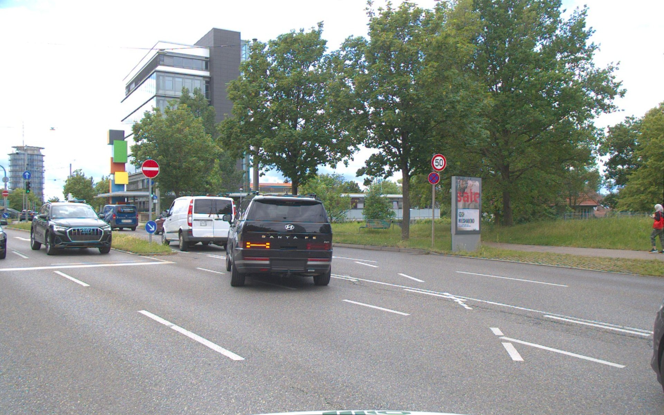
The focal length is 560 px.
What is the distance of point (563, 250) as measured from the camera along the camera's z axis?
2027cm

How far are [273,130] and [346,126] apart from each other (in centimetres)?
366

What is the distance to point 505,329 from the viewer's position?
281 inches

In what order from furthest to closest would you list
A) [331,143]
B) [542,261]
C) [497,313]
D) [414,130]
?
[331,143], [414,130], [542,261], [497,313]

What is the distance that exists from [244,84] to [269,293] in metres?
18.1

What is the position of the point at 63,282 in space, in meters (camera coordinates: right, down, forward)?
(-5.40, 1.47, 11.03)

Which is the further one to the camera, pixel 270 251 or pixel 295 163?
pixel 295 163

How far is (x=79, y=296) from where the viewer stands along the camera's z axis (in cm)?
919

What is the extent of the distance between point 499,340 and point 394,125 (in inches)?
570

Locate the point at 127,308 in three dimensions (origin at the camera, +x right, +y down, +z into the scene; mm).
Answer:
(-3044, 1443, 8101)

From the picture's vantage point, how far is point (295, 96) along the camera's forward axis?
28.1m

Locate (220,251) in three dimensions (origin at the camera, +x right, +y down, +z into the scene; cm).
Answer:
(-432, 165, 2061)

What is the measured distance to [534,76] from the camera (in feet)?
81.7

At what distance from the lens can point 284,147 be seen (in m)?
27.2

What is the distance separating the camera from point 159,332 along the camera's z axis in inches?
263

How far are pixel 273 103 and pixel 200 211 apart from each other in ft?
34.0

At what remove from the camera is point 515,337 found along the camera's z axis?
680 cm

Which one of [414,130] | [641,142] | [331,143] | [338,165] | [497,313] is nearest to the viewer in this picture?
[497,313]

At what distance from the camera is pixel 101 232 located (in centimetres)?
1763

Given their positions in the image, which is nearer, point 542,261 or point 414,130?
point 542,261

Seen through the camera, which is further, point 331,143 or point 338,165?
point 338,165

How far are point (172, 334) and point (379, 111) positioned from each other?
16018mm

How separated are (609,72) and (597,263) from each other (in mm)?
15533
